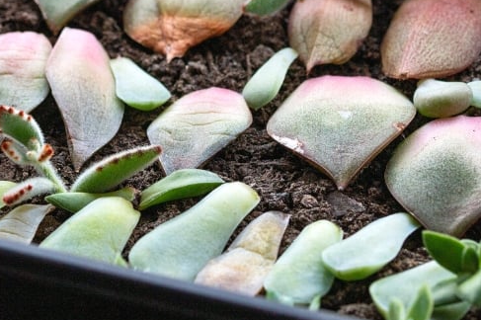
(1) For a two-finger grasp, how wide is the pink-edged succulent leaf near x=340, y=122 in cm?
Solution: 2.9 cm
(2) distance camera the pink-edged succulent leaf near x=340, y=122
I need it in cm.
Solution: About 33.2 cm from the camera.
